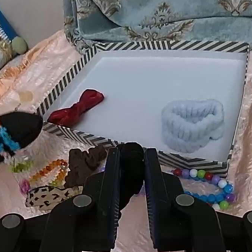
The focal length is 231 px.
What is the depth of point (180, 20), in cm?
48.4
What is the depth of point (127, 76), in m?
0.437
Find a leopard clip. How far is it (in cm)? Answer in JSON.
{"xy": [46, 194], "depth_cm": 26.8}
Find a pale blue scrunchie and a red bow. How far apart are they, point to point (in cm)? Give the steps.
Pale blue scrunchie: pixel (190, 127), depth ≈ 24.6 cm
Red bow: pixel (80, 110), depth ≈ 38.3 cm
Difference across the image ≈ 14.9 cm
Depth difference = 38.3 − 24.6 = 13.7 cm
Straight-line distance = √(difference across the image² + depth difference²) = √(14.9² + 13.7²) = 20.2 cm
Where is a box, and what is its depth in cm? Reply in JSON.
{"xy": [175, 81], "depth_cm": 38.0}
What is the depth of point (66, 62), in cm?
58.8
